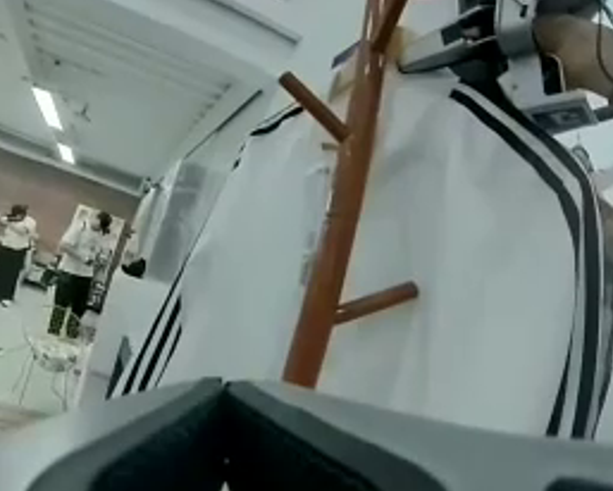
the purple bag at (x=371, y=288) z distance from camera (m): Not in frame
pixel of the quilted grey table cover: No quilted grey table cover visible
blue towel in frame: N
